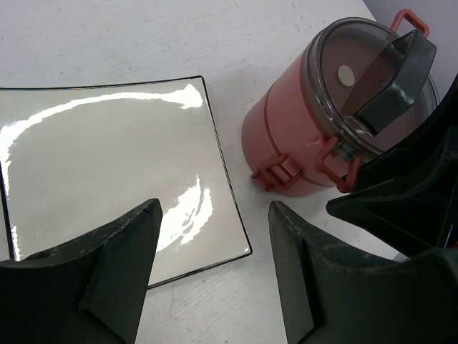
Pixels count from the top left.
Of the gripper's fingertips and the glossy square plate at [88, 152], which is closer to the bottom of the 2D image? The gripper's fingertips.
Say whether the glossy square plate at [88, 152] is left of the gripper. Yes.
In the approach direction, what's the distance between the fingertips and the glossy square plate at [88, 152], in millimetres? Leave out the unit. 122
